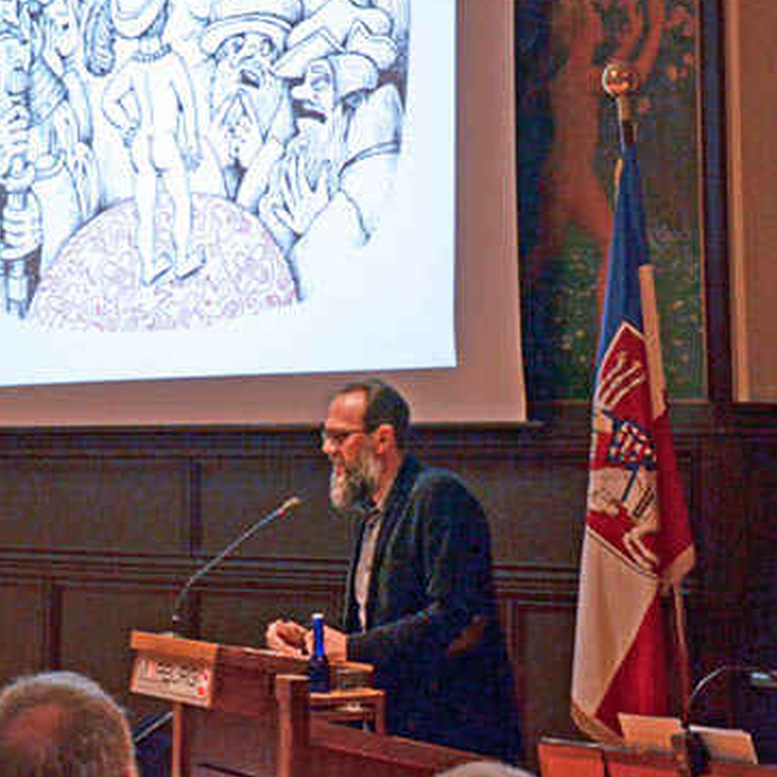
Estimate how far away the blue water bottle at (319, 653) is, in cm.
428.5
